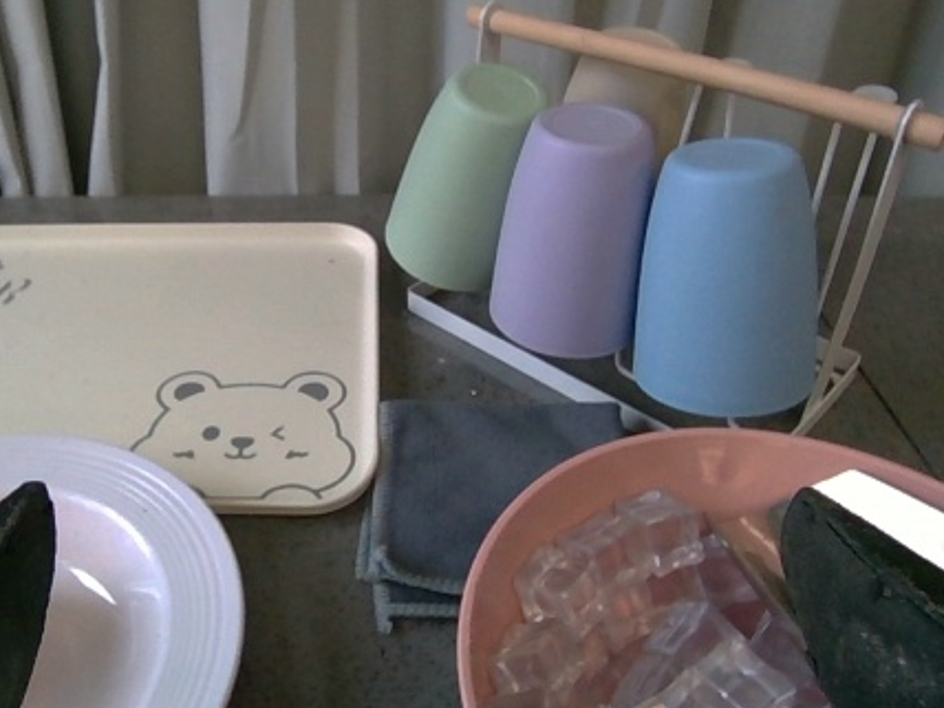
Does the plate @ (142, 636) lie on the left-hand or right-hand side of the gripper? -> left
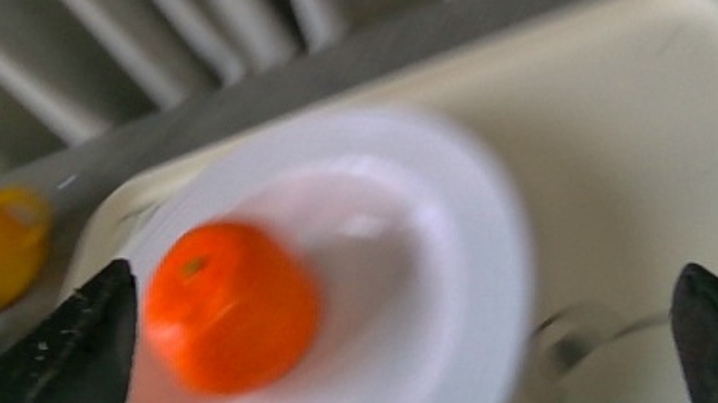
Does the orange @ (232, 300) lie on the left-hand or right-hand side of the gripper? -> left
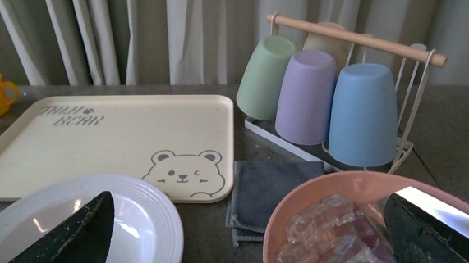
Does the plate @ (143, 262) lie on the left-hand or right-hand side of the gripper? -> left
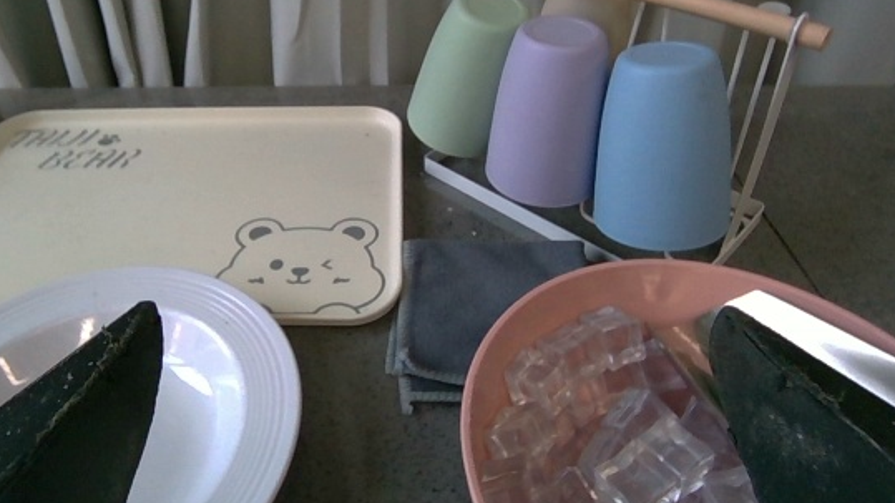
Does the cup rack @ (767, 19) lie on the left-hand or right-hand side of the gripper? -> right
